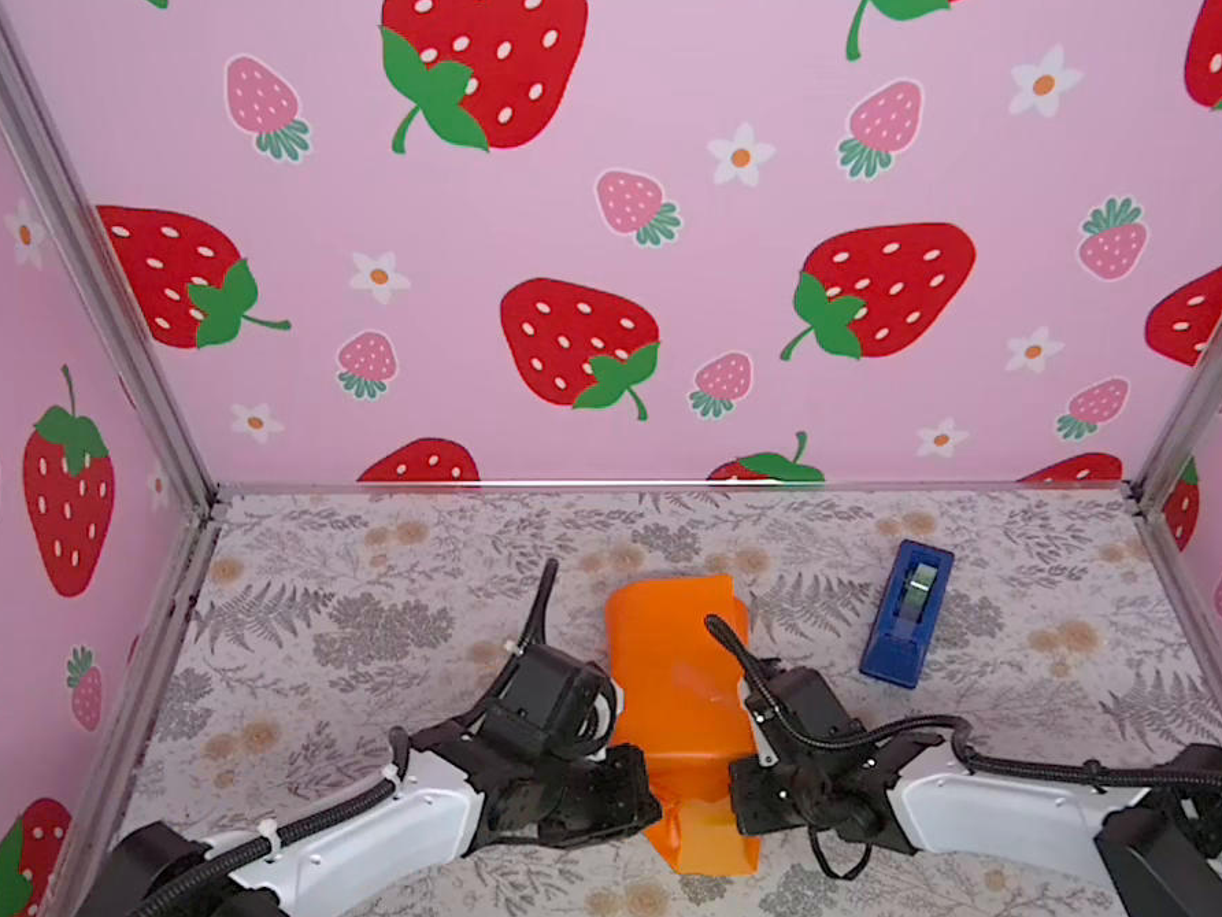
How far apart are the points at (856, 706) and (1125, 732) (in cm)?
27.2
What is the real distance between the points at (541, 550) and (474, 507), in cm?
11.4
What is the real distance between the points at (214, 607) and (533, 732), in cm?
59.2
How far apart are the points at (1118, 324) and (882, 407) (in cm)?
26.5
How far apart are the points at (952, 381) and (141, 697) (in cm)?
98.6
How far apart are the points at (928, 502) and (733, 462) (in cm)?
24.4
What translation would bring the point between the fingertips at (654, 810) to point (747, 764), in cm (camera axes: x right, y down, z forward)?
8.0, -4.3, -1.4
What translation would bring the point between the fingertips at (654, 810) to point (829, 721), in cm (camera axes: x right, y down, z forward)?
12.9, -9.4, -12.0
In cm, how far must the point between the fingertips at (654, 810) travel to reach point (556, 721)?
20.0
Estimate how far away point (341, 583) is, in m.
1.154
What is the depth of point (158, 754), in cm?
100.8
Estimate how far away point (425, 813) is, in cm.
58.9
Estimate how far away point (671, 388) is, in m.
1.172
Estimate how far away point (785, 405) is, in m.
1.186
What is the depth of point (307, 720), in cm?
103.3
